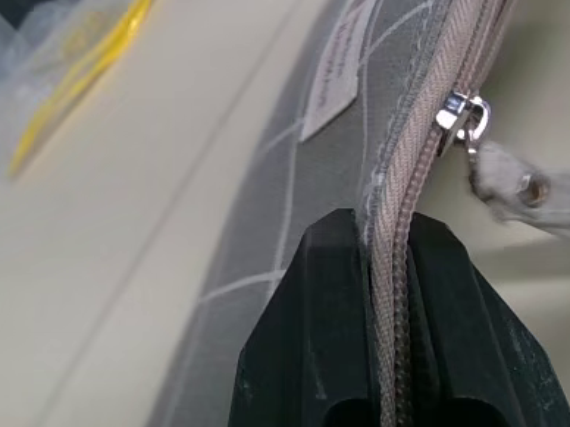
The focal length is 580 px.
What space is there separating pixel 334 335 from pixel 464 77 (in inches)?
1.87

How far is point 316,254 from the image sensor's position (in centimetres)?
7.5

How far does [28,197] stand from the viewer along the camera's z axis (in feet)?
1.25

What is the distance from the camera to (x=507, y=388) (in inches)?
2.38

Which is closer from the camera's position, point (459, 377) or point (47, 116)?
point (459, 377)

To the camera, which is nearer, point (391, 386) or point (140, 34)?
point (391, 386)

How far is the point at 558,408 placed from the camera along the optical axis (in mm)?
61

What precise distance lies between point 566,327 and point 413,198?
0.228ft

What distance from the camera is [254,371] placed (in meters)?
0.07

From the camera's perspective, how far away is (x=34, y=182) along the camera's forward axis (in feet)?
1.28

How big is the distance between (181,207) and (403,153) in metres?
0.20

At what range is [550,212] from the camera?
91 millimetres

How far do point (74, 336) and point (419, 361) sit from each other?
0.21 metres

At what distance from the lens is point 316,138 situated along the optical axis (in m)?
0.14

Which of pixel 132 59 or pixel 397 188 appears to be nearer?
pixel 397 188

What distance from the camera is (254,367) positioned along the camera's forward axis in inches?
2.62

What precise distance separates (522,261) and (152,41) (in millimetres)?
364

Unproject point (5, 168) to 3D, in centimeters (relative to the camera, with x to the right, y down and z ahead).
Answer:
(-20.3, -3.4, 43.1)

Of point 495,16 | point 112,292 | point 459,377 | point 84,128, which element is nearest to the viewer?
point 459,377

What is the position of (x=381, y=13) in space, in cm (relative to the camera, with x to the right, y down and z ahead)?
(2.2, -4.6, 13.1)

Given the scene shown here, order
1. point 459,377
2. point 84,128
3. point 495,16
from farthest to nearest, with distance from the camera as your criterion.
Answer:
1. point 84,128
2. point 495,16
3. point 459,377

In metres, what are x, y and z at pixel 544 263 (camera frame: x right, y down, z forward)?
(0.062, 0.012, 0.136)
